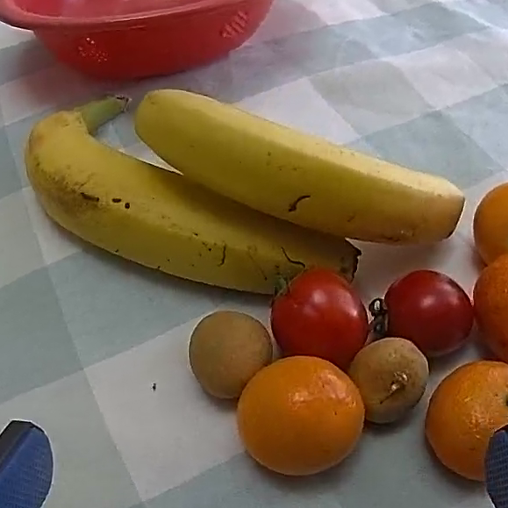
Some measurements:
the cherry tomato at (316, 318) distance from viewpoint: 17 cm
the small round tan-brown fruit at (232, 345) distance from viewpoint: 17 cm
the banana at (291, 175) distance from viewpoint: 17 cm
